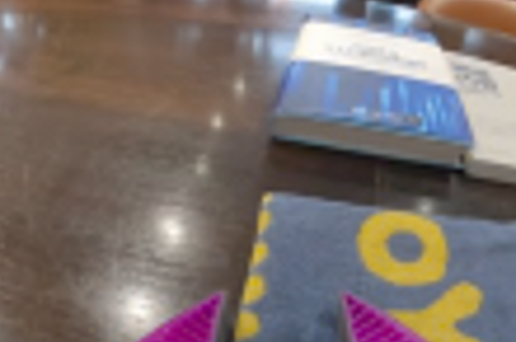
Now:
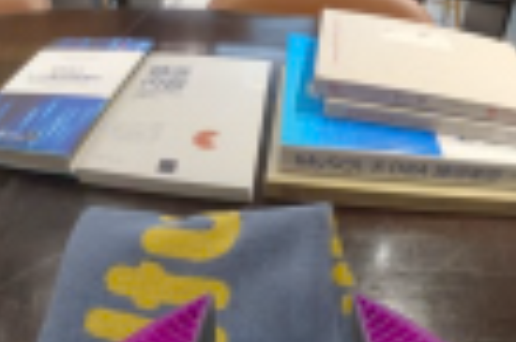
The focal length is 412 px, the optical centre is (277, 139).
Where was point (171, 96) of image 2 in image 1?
[493, 95]
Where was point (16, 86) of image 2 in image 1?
[320, 56]
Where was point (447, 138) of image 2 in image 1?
out of view
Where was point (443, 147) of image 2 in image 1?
out of view
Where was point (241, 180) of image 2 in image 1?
out of view
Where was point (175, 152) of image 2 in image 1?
out of view
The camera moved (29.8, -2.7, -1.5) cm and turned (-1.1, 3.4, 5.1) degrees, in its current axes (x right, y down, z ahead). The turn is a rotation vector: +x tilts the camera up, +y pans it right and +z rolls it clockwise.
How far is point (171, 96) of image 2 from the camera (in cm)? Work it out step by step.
Match in image 1: (493, 95)
Lens distortion: too large to triangulate
Estimated depth ≈ 39.9 cm
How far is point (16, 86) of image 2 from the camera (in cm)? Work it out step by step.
Match in image 1: (320, 56)
Lens distortion: too large to triangulate
Estimated depth ≈ 38.3 cm
